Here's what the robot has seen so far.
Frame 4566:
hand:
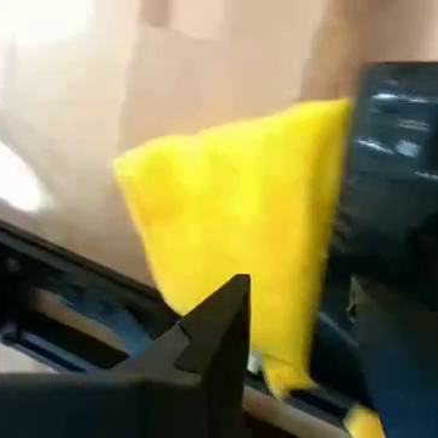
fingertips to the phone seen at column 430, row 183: right: 0.045 m; up: 0.023 m; forward: 0.031 m
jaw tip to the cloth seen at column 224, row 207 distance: 0.087 m
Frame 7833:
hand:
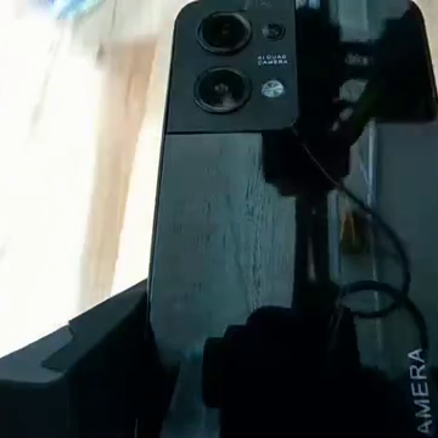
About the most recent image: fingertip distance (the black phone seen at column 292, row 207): 0.032 m
